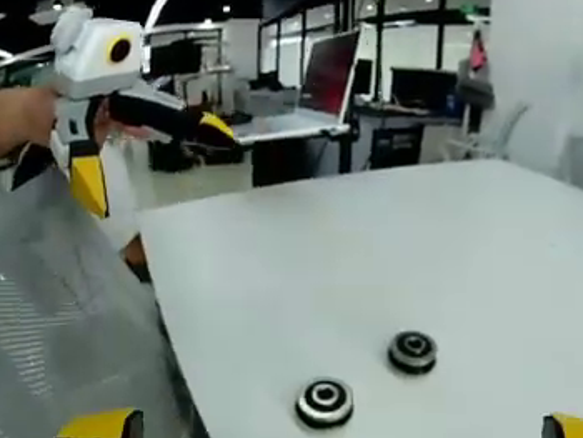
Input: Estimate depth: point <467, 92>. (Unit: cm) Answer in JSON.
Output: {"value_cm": 203.0}
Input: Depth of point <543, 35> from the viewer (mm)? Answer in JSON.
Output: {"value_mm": 1456}
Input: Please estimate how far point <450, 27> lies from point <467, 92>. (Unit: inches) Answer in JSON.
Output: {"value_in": 41.7}
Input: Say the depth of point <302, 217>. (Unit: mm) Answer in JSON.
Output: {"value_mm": 543}
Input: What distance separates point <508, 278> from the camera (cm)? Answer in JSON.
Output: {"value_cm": 37.9}
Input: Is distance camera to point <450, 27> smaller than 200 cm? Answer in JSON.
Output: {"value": false}
